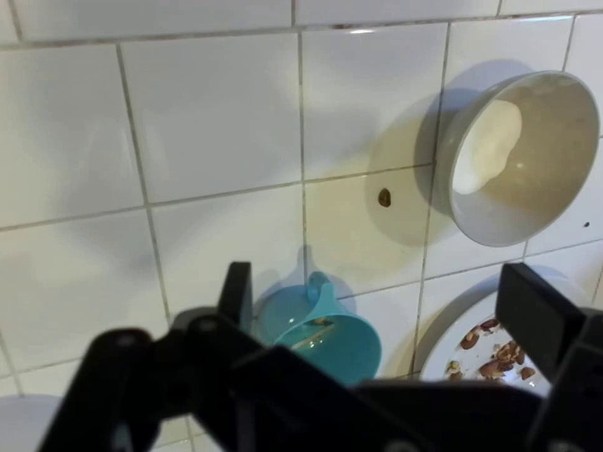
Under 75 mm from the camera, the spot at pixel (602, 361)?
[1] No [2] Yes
1
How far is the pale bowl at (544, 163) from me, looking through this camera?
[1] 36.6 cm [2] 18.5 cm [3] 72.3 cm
1
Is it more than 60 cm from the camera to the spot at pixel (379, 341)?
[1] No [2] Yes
1
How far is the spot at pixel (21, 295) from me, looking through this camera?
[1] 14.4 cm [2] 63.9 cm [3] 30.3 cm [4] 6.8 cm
3
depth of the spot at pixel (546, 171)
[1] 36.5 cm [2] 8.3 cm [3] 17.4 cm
1
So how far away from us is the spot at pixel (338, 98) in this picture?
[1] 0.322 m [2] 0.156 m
1
